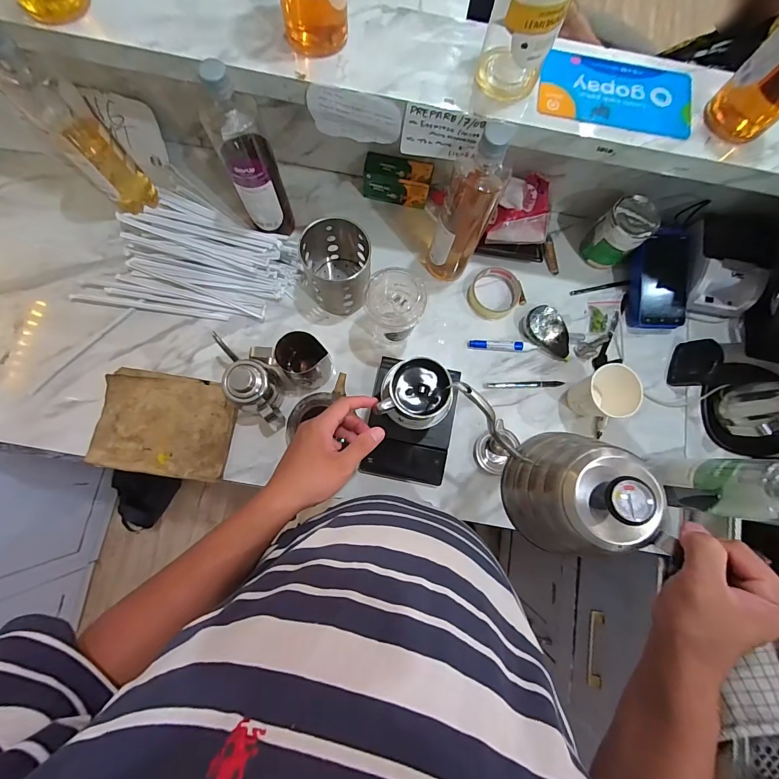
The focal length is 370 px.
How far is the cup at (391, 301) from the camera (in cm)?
57.0
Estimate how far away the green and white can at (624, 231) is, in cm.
62.0
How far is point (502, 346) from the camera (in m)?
0.628
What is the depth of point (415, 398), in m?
0.446
